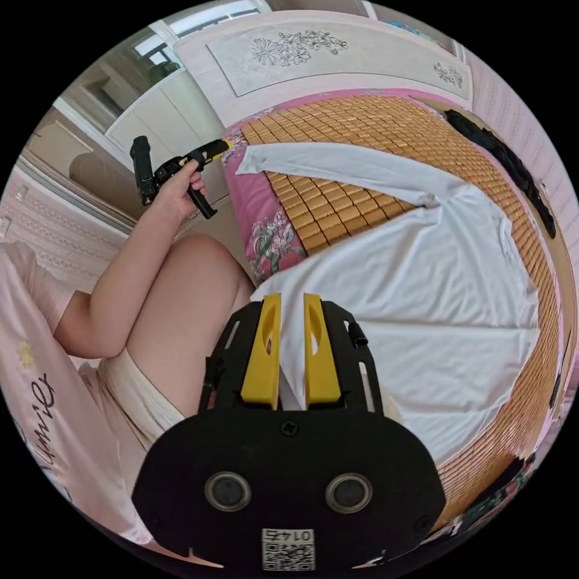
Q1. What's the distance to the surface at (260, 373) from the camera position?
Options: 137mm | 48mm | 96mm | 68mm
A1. 68mm

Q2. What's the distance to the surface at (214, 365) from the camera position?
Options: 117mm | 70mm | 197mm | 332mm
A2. 70mm

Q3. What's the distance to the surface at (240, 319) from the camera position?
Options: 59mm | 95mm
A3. 95mm

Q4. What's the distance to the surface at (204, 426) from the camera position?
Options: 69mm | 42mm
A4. 42mm

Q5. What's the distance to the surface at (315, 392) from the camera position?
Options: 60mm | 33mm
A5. 60mm

